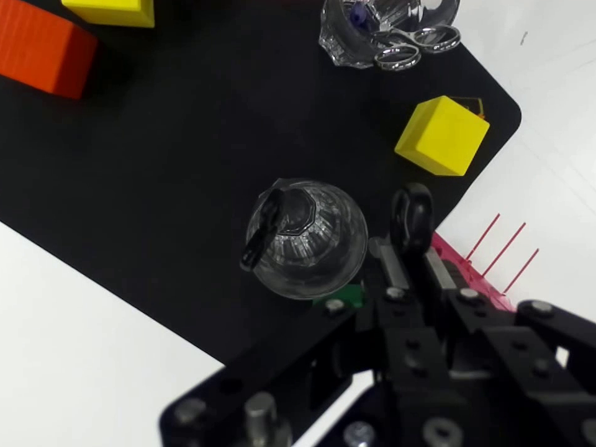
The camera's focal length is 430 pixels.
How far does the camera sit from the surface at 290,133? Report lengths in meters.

0.375 meters.

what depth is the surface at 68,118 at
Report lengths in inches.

13.8 inches.

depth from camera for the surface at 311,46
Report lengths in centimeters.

36.3 centimeters.

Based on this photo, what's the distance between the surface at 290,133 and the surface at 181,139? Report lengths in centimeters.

9.3 centimeters.

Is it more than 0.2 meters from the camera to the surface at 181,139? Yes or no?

Yes.

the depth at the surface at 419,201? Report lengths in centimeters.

15.7 centimeters.

